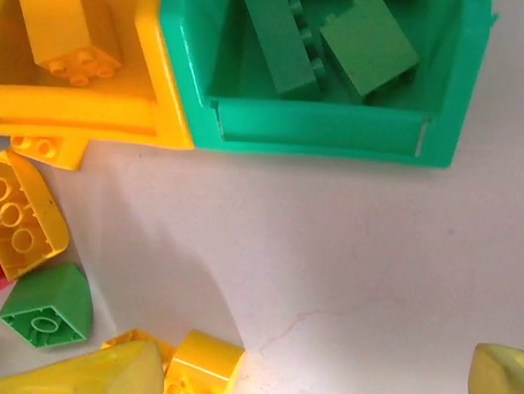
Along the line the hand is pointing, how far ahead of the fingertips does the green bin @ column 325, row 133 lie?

12.5 centimeters.

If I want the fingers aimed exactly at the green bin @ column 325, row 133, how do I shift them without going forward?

Right 0.4 centimeters, then up 0.9 centimeters.

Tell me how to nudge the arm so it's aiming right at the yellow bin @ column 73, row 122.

Left 11.9 centimeters, then up 0.9 centimeters.

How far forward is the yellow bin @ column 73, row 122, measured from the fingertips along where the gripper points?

14.4 centimeters.

